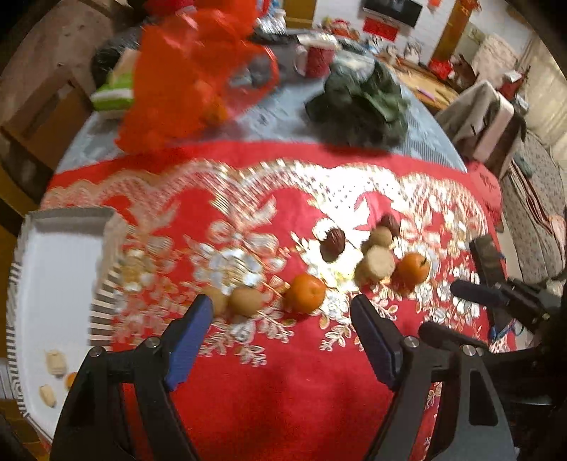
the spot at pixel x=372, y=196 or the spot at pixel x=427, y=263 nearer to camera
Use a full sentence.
Between the spot at pixel x=372, y=196 and the spot at pixel x=427, y=263, the one that comes first in depth is the spot at pixel x=427, y=263.
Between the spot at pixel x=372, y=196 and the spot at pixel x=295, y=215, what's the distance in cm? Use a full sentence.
The distance from the spot at pixel x=372, y=196 to the spot at pixel x=295, y=215 is 10 cm.
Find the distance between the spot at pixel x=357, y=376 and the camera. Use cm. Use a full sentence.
The estimated depth of the spot at pixel x=357, y=376 from the camera is 16 cm.
